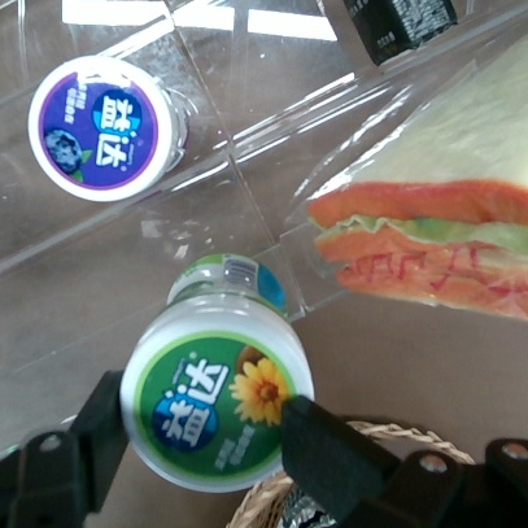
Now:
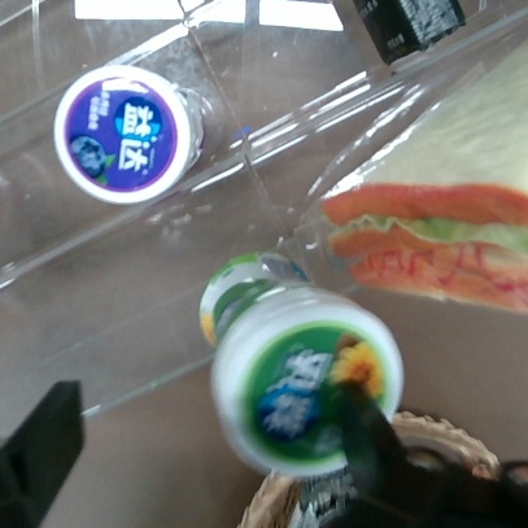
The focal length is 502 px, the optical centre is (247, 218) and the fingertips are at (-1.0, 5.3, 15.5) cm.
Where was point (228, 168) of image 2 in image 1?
[212, 167]
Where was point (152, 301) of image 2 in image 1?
[130, 306]
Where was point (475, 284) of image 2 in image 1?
[470, 289]
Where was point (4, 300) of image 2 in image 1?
out of view
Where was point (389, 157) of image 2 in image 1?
[379, 156]
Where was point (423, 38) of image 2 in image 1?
[414, 36]
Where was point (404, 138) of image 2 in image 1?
[394, 136]
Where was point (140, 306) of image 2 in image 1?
[118, 312]
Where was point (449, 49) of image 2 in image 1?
[440, 48]
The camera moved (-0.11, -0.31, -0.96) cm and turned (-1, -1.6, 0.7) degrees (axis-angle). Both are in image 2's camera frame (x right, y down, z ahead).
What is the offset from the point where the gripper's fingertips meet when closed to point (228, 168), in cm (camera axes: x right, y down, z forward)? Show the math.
In image 1: (212, 167)
Lens distortion: small
With the camera's turn undone = (212, 167) rotated by (1, 1.6, -0.7) degrees = (225, 159)
Disparity in y = 159 - 168 = -9 px, too small to triangulate
Depth ≈ 22.7 cm
Right of the camera = (x - centre x) · depth / focal length = (228 - 247) · 22.7 / 502 = -0.9 cm
Down from the camera = (y - centre y) · depth / focal length = (168 - 218) · 22.7 / 502 = -2.3 cm
Offset = (right, down, depth) - fingertips = (-0.9, -2.3, 22.7) - (-1.0, 5.3, 15.5) = (0.1, -7.6, 7.2) cm
Is that point where the fingertips would close? no
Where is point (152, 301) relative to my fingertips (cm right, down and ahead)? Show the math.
In image 1: (130, 306)
Lens distortion: small
With the camera's turn undone = (130, 306) rotated by (1, 1.6, -0.7) degrees = (146, 298)
Disparity in x = 146 - 152 = -6 px, too small to triangulate
Depth ≈ 23.6 cm
Right of the camera = (x - centre x) · depth / focal length = (152 - 247) · 23.6 / 502 = -4.5 cm
Down from the camera = (y - centre y) · depth / focal length = (301 - 218) · 23.6 / 502 = 3.9 cm
Offset = (right, down, depth) - fingertips = (-4.5, 3.9, 23.6) - (-1.0, 5.3, 15.5) = (-3.5, -1.4, 8.1) cm
Is that point where the fingertips would close? no
